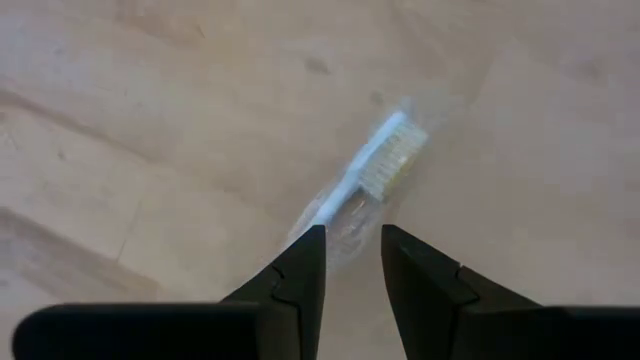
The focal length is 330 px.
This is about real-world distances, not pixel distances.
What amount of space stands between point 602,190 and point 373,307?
100 millimetres

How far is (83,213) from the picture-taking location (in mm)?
140

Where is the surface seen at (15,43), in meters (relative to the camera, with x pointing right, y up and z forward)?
(-0.139, 0.063, 0.146)

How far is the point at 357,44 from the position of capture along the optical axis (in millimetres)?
135

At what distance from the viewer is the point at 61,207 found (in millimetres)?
141

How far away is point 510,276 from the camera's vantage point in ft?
0.412

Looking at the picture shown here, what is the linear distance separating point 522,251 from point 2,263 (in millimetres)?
220

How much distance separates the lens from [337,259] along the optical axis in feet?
0.429

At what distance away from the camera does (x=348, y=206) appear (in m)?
0.131

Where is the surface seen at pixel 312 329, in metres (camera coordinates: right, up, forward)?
(-0.002, -0.034, 0.074)

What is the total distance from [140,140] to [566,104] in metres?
0.176

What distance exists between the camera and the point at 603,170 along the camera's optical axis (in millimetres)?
125

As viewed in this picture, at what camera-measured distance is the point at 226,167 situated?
0.136m

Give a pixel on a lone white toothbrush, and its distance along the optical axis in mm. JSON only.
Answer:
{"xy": [372, 179], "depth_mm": 128}

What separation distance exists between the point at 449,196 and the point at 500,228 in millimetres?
23
